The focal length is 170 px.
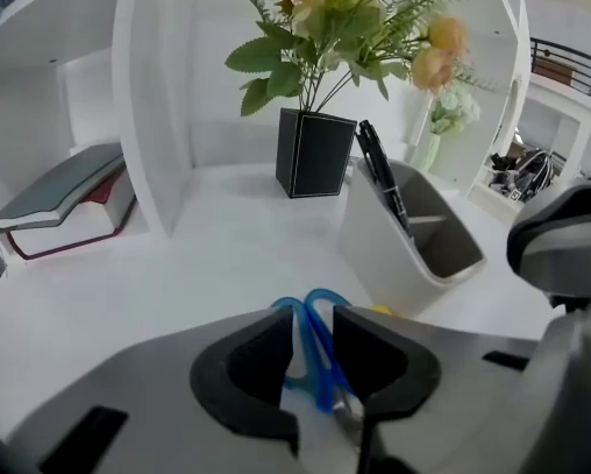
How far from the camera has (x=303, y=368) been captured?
3.84 inches

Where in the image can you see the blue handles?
(313, 345)

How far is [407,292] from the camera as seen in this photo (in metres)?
0.096

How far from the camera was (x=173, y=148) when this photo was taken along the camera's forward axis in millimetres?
191

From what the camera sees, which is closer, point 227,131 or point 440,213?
point 440,213

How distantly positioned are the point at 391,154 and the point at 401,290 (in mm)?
534

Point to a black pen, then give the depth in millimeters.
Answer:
[379, 170], 104 millimeters

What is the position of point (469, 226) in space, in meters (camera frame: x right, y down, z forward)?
(0.348, -0.013, 0.258)

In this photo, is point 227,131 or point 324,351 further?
point 227,131

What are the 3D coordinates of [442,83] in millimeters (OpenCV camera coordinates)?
(100, -105, 70)

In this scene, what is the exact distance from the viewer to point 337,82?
30.1cm

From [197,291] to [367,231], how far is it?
144 mm

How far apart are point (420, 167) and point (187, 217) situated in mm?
628

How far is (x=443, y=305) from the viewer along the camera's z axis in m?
0.134

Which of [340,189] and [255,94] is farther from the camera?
[340,189]

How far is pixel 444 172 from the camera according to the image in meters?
0.423

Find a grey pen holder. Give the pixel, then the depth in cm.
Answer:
(424, 235), 14.0 cm

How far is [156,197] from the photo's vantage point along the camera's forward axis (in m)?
0.139

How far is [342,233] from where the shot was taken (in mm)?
175

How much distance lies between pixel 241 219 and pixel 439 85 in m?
0.225
